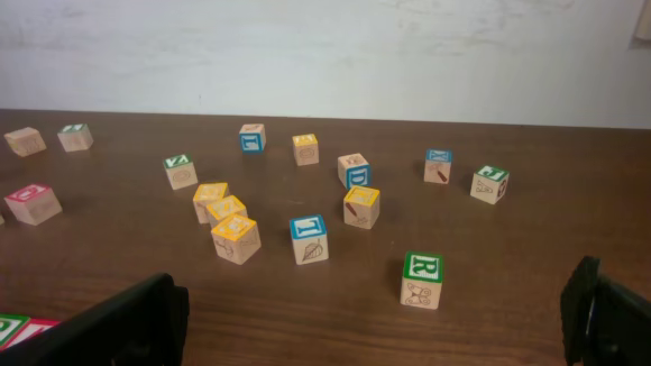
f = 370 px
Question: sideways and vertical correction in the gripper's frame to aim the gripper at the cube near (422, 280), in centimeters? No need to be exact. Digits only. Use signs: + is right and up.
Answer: [+5, -13]

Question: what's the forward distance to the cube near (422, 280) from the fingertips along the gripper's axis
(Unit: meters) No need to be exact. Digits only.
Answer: 0.14

